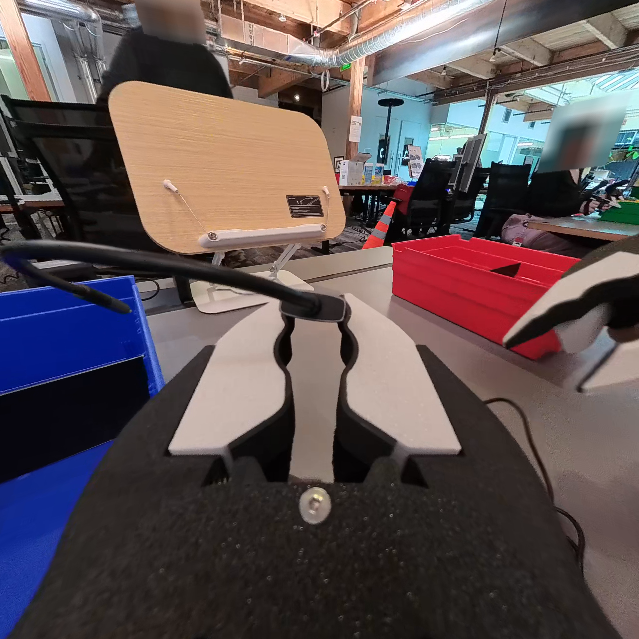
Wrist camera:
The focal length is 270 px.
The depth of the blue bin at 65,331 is 291 millimeters.
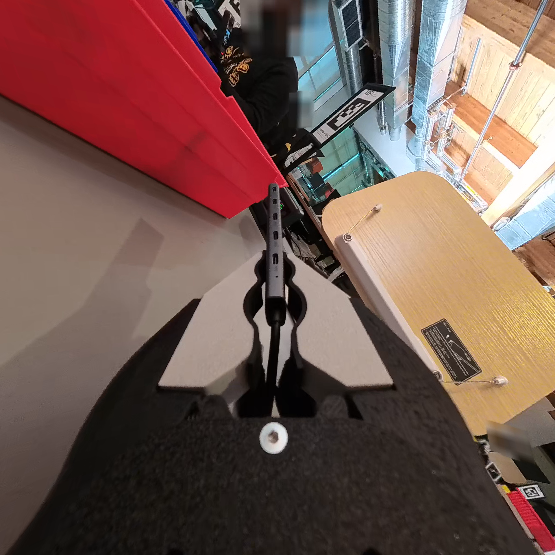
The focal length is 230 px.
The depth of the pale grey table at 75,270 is 129 millimeters.
